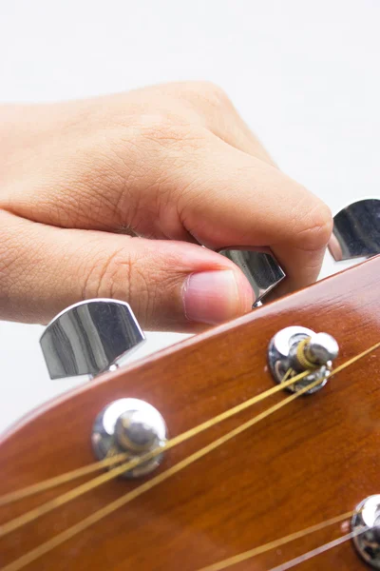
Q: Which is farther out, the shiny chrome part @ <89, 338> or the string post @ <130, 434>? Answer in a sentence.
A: Between the shiny chrome part @ <89, 338> and the string post @ <130, 434>, the one lying at greater depth is the shiny chrome part.
